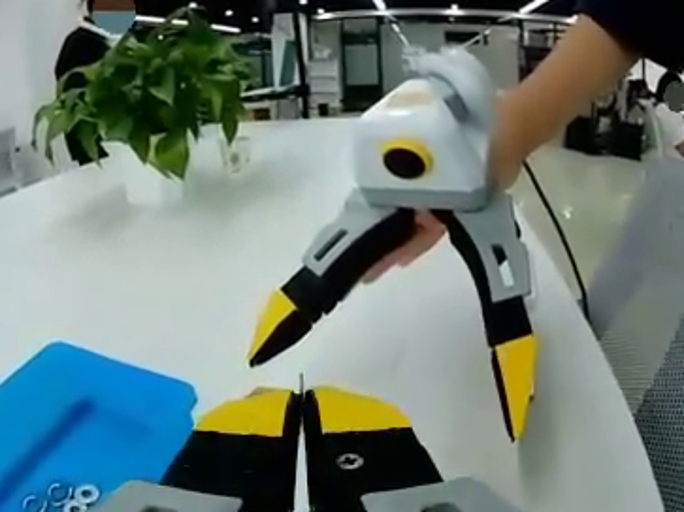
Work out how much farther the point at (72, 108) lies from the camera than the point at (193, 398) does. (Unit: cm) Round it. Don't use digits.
Thirty centimetres

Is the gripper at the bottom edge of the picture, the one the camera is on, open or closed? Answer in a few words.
Closed, or very nearly so.

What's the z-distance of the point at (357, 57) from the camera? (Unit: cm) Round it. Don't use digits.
Five hundred five centimetres

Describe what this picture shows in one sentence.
A hand holds a grey gripper with yellow-tipped jaws over a white table, with a blue tray of small metal rings, a leafy potted plant and another pair of yellow and black jaws at the bottom edge, in an office-like room.

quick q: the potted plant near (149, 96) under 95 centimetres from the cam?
Yep

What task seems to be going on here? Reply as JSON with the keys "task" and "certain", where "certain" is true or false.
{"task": "using two hand-held grippers at a table, possibly to handle the small metal rings in the blue tray", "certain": false}

